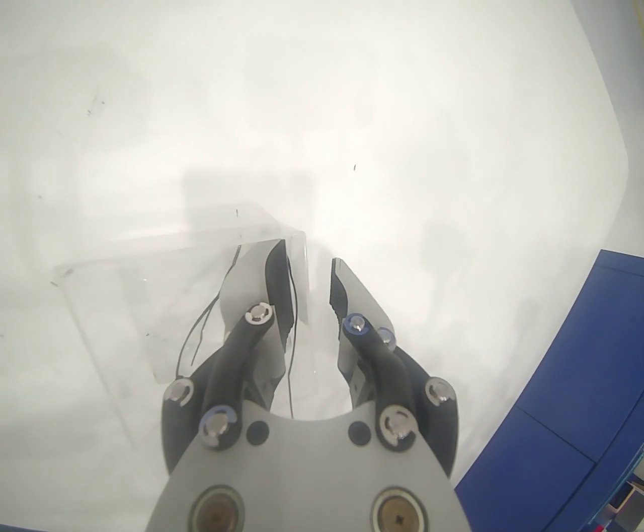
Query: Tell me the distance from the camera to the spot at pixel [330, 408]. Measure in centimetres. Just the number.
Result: 20.1
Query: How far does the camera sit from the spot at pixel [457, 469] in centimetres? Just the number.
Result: 33.5
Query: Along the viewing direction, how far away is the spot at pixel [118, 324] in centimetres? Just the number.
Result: 12.8
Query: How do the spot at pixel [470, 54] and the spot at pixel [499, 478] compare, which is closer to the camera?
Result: spot at pixel [470, 54]
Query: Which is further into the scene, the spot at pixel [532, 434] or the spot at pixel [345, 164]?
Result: spot at pixel [532, 434]
